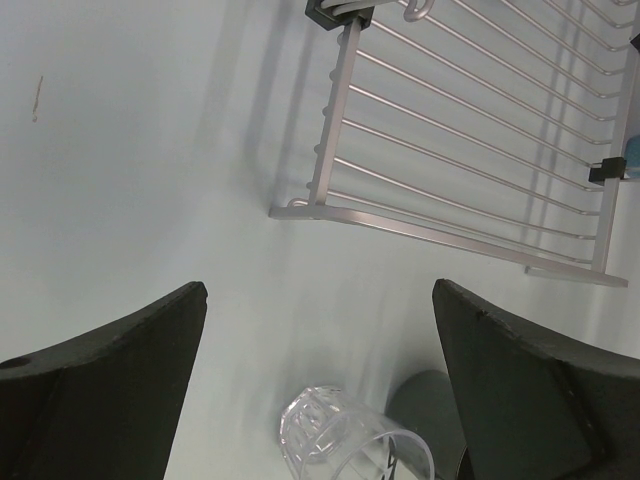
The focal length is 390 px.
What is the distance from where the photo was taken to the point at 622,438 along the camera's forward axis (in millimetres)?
56

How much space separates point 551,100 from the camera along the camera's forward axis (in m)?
0.412

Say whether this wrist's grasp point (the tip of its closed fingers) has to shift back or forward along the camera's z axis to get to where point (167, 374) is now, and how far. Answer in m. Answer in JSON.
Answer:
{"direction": "back", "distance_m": 0.034}

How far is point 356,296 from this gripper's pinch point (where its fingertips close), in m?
0.173

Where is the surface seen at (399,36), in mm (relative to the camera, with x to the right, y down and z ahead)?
(62, -167, 314)

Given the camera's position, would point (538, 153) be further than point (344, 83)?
Yes

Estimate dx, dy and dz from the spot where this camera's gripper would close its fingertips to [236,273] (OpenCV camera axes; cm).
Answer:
(-5.8, 0.3, 12.2)

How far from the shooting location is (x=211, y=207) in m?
0.260

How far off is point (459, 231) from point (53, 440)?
34.7cm

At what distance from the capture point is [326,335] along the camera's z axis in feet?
1.011

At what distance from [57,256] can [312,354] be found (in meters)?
0.183

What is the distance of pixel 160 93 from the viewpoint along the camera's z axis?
24.0 cm

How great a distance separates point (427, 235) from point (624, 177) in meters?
0.271

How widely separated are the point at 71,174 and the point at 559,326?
1.628 feet

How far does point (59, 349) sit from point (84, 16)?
0.215 meters

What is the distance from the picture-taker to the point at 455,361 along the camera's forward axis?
0.403ft

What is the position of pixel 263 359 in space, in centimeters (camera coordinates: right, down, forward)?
(-4.4, 8.5, 28.5)

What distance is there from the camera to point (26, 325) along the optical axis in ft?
0.713

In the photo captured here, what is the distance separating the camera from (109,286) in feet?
0.772

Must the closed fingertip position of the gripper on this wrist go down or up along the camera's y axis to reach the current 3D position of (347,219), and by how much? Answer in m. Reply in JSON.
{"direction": "up", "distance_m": 0.030}

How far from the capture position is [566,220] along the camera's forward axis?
17.36 inches

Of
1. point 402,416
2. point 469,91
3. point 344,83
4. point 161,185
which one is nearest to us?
point 344,83

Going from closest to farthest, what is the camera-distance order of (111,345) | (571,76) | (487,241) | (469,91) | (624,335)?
(111,345)
(469,91)
(487,241)
(571,76)
(624,335)

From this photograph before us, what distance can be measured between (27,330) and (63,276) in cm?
3.5

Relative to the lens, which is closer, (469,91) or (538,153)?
(469,91)

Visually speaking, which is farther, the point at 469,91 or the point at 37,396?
the point at 469,91

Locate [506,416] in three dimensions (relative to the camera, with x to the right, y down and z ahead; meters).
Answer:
(0.041, 0.039, 0.087)
